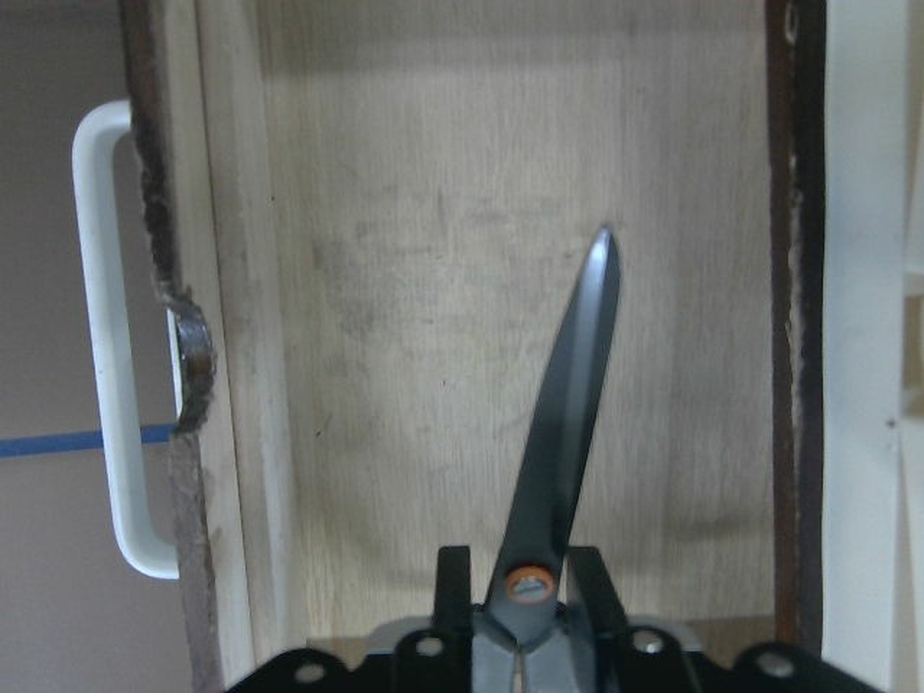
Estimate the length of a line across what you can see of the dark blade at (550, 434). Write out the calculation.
Actual span ≈ 1.2 cm
Opposite edges: (529, 429), (590, 443)
Span in the image = sqrt((590 - 529)^2 + (443 - 429)^2) = 63 px
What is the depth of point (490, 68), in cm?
25.4
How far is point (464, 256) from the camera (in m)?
0.265
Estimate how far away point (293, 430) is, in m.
0.275
